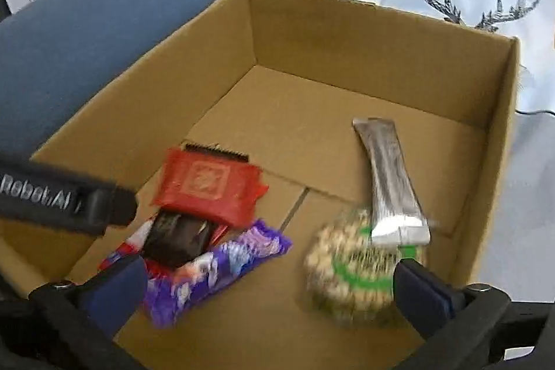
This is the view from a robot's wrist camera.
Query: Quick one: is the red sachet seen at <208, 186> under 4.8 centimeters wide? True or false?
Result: false
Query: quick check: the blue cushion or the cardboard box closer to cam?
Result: blue cushion
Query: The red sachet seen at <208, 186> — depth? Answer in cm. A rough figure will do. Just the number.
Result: 33
